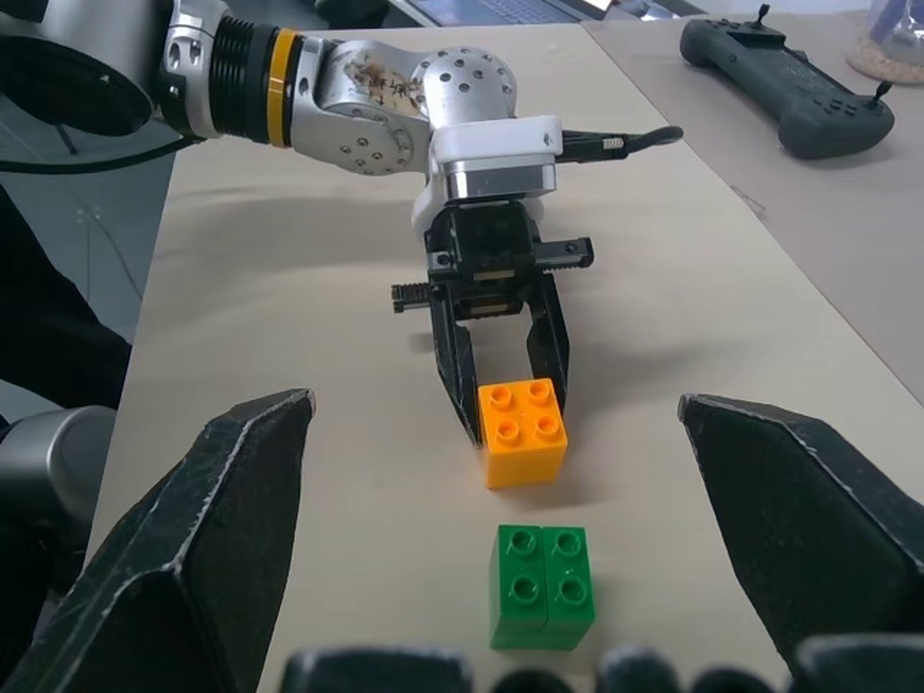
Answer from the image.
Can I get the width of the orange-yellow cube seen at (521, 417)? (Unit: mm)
roughly 30 millimetres
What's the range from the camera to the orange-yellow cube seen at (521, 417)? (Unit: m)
roughly 0.224 metres
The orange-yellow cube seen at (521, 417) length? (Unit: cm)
roughly 4.3 centimetres
